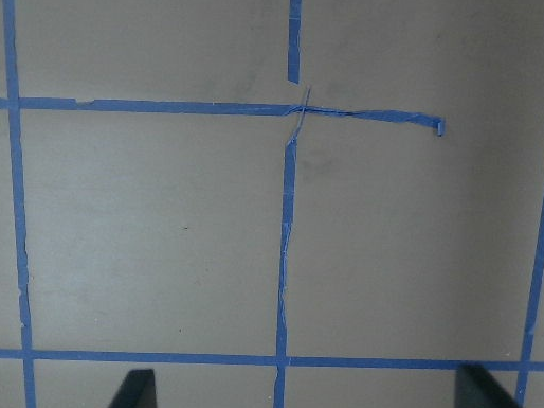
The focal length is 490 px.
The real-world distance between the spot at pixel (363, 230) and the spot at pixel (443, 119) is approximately 0.121 metres.
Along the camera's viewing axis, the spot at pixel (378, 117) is 0.434 metres out.
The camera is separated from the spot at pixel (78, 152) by 0.435 metres.
